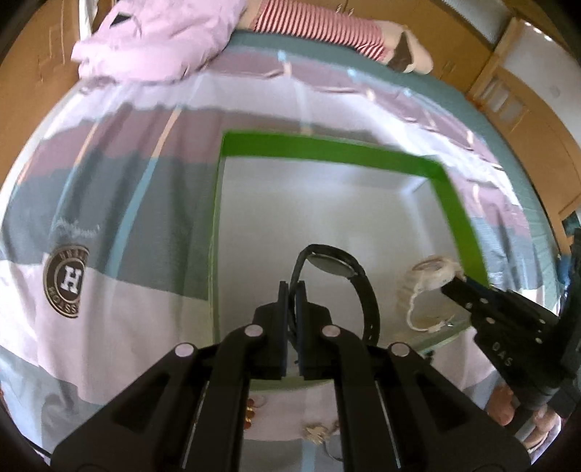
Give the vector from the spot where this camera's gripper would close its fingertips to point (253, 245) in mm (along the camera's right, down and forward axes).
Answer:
(-34, -21, 77)

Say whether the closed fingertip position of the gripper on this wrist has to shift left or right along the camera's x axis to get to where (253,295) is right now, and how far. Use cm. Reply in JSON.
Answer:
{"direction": "left", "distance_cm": 3.2}

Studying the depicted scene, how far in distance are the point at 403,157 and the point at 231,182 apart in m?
0.197

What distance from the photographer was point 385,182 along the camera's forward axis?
0.265 metres

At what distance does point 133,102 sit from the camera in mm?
263

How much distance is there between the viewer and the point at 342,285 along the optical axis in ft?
0.682

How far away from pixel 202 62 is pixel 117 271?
16.79 inches

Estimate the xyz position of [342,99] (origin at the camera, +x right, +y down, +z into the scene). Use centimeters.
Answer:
(10.0, -25.4, 36.9)

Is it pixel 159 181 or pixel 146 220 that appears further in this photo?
pixel 159 181

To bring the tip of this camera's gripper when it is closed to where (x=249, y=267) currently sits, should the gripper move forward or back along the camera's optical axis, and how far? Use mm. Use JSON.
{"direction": "forward", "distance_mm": 68}

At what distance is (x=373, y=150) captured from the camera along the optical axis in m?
0.212

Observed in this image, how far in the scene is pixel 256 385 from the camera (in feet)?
0.363

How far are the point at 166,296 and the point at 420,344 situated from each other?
22.7 centimetres

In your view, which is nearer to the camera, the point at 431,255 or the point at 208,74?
the point at 431,255

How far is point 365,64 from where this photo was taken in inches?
22.19

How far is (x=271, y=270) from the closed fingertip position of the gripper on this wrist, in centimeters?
7.2

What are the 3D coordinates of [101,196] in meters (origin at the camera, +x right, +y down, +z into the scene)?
(-0.212, -0.039, 0.183)

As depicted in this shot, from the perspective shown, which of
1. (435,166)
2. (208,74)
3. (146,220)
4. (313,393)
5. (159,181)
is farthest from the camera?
(208,74)

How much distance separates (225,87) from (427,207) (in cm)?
38.3

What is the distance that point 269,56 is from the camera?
419 millimetres

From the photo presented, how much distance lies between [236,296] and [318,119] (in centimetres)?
28.8

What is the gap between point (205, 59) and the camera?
34.2 cm

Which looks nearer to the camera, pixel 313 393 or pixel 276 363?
pixel 276 363

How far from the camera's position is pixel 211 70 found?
0.352 m

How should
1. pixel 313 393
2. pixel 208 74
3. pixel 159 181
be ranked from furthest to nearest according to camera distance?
1. pixel 208 74
2. pixel 159 181
3. pixel 313 393

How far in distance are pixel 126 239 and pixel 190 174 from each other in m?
0.101

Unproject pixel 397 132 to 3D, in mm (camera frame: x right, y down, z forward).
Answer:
(197, -182, 350)
